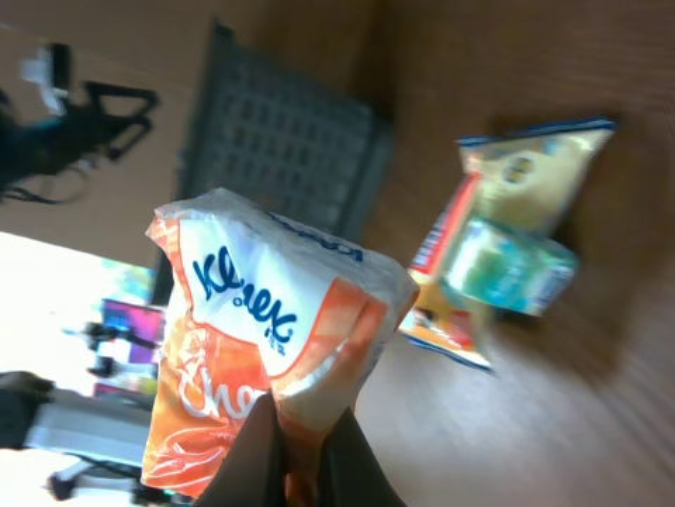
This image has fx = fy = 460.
The point at (45, 311) and the point at (388, 459) differ in depth, and the closer of them is the point at (388, 459).
The point at (432, 149) lies at roughly 0.557 metres from the camera.
When the point at (674, 44) and the point at (391, 402) are compared by distance to the camera, the closer is the point at (674, 44).
The vector from the point at (457, 345) to the point at (391, 402) has a length of 0.207 metres.
The distance from the point at (542, 478) to the point at (388, 459) is 0.204 metres.
The direct distance between the point at (45, 311) and the point at (432, 149) works out to 2.572 metres.
The camera is separated from the point at (542, 478) by 0.319 metres.
